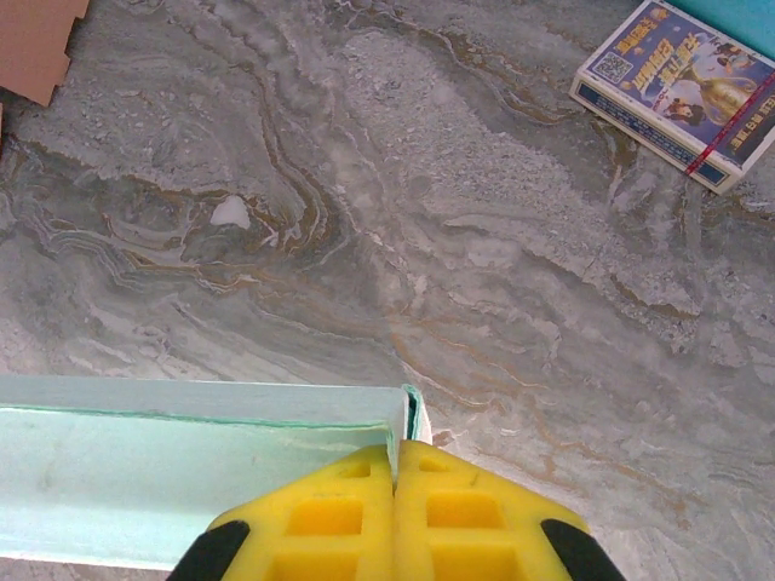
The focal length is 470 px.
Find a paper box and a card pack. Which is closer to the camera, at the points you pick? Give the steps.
Paper box: pixel (183, 465), depth: about 10.1 cm
Card pack: pixel (672, 91), depth: about 21.7 cm
Compare the depths: 10.1 < 21.7
Closer to the camera: paper box
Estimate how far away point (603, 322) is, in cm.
21.1
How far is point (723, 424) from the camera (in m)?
0.195
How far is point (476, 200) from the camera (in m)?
0.232
